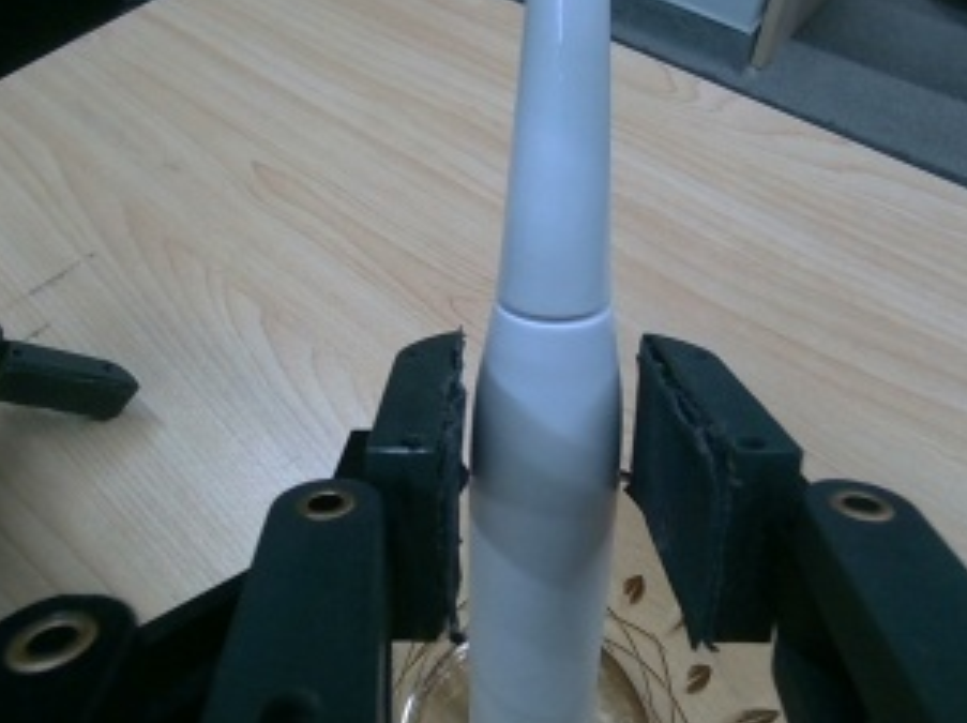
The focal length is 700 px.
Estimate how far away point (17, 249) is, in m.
0.295
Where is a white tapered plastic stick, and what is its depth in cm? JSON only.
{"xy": [544, 409], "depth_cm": 8.6}
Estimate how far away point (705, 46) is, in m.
1.319
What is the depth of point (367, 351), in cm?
26.0
